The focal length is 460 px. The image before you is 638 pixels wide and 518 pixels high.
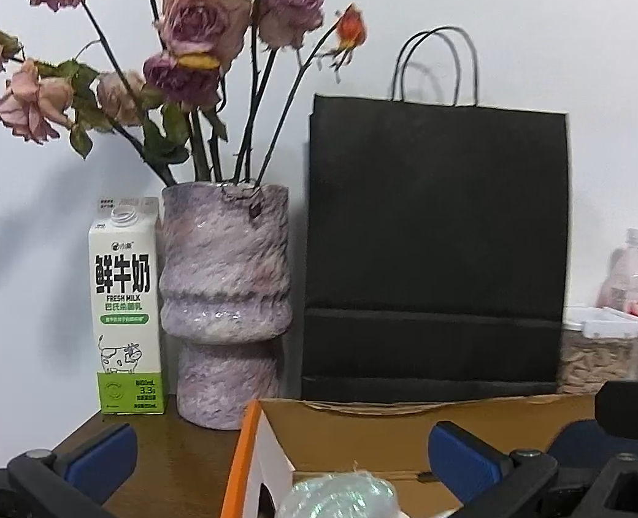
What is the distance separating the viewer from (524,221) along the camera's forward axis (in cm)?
40.6

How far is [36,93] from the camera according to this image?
302 mm

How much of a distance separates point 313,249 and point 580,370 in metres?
0.306

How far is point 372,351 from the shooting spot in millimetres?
421

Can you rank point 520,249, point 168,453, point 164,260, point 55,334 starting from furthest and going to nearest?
point 55,334, point 164,260, point 520,249, point 168,453

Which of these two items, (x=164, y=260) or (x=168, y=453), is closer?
(x=168, y=453)

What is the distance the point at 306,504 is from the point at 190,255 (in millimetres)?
272

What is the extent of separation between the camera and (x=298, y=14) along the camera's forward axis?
336 millimetres

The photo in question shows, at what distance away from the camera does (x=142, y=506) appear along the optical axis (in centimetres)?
28.8

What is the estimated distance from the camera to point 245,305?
0.417 metres

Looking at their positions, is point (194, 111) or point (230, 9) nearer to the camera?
point (230, 9)

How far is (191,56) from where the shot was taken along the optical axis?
313 mm

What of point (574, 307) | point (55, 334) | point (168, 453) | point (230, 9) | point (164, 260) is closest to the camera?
point (230, 9)

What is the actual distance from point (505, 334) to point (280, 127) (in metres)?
0.330

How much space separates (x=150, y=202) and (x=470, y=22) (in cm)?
44.5

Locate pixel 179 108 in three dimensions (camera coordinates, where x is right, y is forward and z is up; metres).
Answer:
(-0.126, 0.395, 0.142)

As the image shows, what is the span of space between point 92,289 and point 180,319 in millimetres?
111

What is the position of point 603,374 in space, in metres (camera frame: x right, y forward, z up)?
(0.311, 0.414, -0.114)

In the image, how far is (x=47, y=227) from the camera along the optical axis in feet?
1.794

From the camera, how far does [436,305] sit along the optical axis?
16.56 inches

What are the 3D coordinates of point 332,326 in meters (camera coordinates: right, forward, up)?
(0.013, 0.419, -0.062)

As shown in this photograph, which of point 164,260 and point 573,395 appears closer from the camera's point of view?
point 573,395

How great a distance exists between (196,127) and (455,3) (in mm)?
369
